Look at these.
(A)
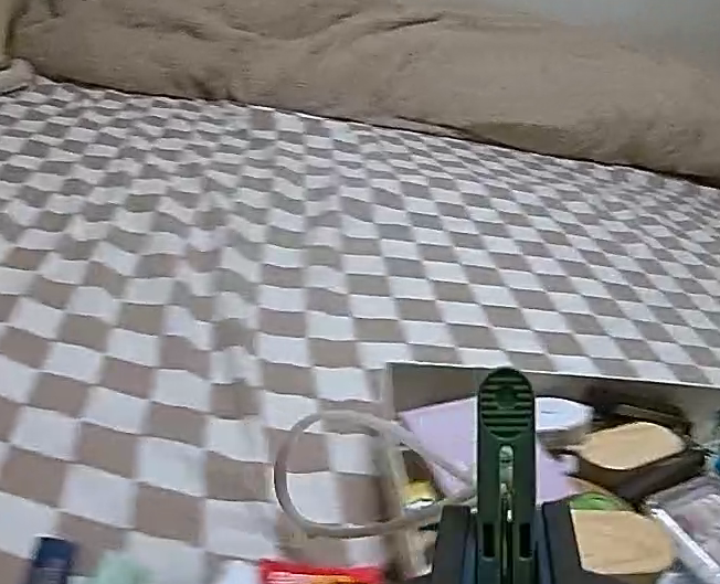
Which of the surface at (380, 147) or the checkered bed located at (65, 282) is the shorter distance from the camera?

the checkered bed located at (65, 282)

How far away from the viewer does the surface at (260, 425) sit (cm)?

41.5 cm

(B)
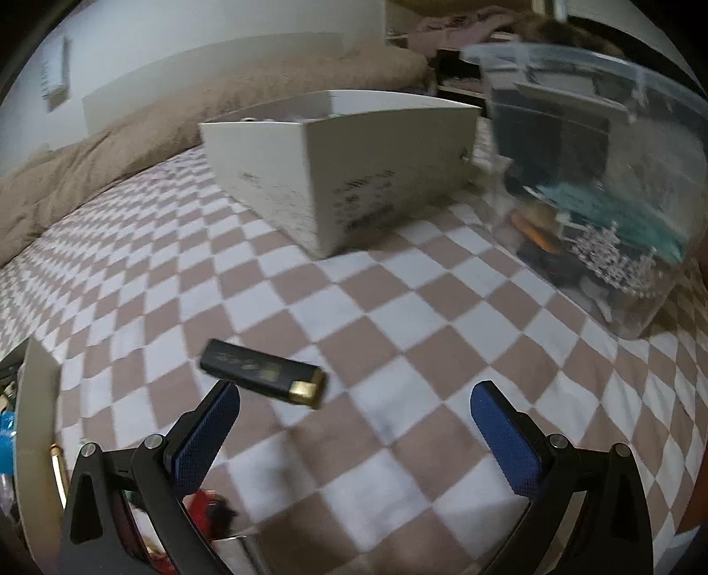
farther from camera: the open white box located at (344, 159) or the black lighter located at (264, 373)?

the open white box

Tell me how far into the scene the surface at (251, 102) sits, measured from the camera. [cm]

60.1 cm

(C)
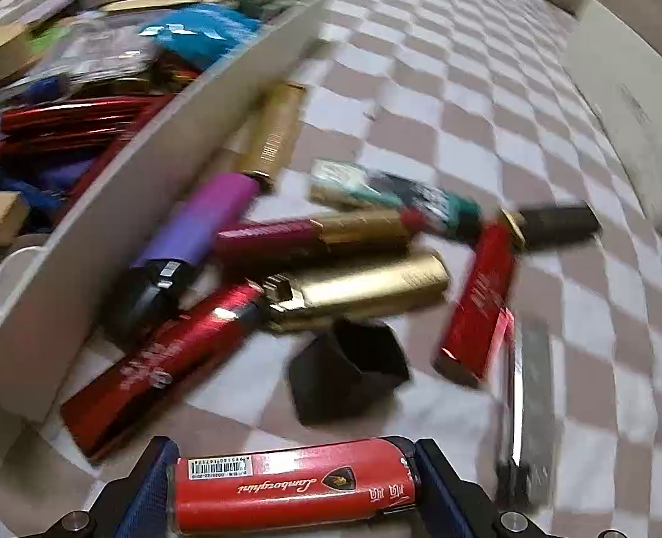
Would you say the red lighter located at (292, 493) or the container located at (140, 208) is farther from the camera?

the container

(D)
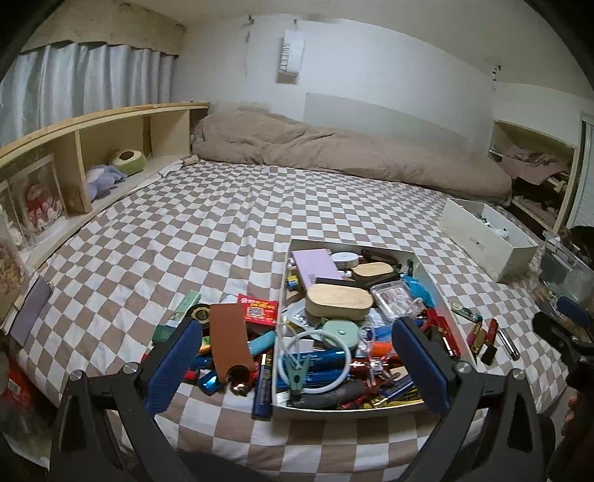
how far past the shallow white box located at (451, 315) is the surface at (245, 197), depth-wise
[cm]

40.6 cm

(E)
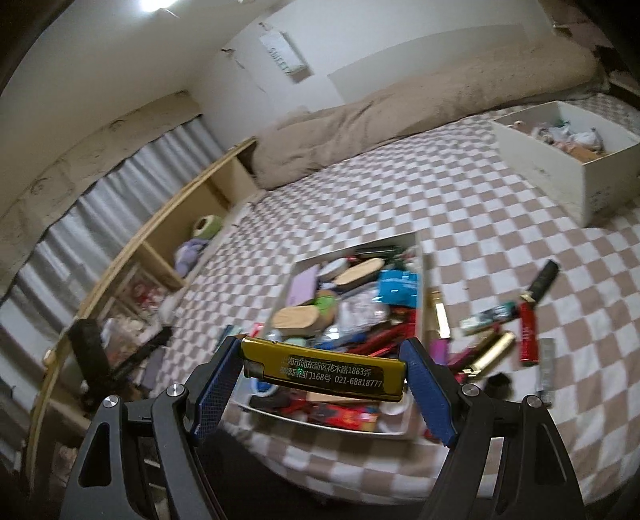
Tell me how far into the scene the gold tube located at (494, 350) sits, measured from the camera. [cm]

21.9 cm

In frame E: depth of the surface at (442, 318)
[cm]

29.3 cm

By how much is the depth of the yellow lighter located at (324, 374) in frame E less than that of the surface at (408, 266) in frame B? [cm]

11.0 cm

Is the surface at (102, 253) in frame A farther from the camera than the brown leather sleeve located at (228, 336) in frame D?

yes

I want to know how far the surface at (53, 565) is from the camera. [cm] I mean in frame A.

27.5 cm

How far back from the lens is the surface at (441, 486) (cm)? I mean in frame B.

10.3 cm

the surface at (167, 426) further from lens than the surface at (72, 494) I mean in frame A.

yes

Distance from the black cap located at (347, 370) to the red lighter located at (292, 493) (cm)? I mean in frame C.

3.7 cm

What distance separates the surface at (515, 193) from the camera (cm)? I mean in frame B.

21.2 cm

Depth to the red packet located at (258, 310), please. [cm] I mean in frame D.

32.2 cm

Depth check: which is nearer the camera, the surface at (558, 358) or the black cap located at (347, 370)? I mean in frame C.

the black cap located at (347, 370)

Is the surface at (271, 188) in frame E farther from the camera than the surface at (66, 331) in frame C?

yes

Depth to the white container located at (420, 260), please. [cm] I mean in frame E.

33.3 cm

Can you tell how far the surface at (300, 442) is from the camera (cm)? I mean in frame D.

18.4 cm

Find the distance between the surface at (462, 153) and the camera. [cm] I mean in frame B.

28.0 cm

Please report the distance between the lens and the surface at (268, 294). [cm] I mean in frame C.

13.3 cm

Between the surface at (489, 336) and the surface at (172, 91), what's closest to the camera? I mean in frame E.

the surface at (489, 336)

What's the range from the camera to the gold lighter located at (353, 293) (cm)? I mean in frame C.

13.9 cm

